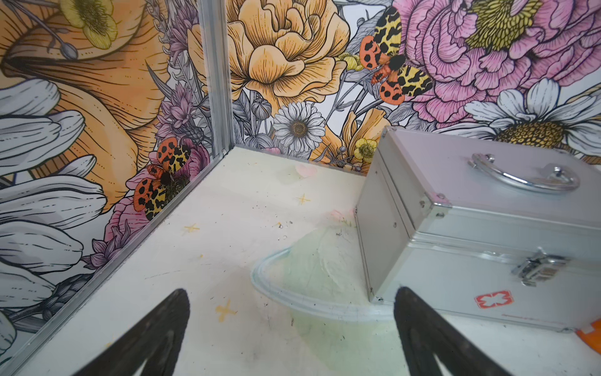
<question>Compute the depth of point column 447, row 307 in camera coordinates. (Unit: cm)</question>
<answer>The depth is 25.8 centimeters.</answer>
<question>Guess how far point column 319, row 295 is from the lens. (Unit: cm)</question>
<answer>Maybe 27.0 centimeters.</answer>
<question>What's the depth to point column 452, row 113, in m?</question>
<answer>Maybe 0.414 meters.</answer>
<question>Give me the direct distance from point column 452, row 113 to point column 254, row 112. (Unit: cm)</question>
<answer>About 42.6 centimeters, straight-line.</answer>
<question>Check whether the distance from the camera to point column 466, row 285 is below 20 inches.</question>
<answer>Yep.</answer>
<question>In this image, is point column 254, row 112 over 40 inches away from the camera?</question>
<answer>Nope.</answer>
